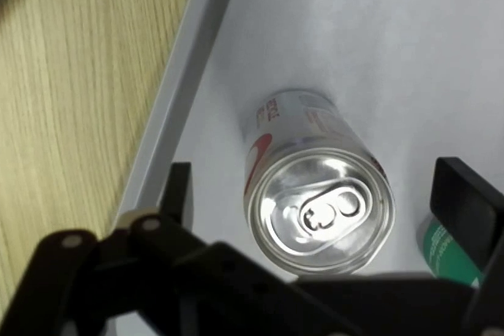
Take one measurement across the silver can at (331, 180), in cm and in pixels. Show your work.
True size ≈ 5.2 cm
Edge pixels: (245, 184), (386, 179)
Size in the image = √((386 - 245)² + (184 - 179)²) = 141 px
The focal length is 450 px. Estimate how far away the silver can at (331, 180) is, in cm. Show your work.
Distance from the camera = focal length × true size / size in the image = 450 × 5.2 / 141 = 16.6 cm
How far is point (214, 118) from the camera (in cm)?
26.6
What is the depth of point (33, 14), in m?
0.257
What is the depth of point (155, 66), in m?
0.262
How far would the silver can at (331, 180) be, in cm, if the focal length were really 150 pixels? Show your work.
Distance from the camera = focal length × true size / size in the image = 150 × 5.2 / 141 = 5.5 cm
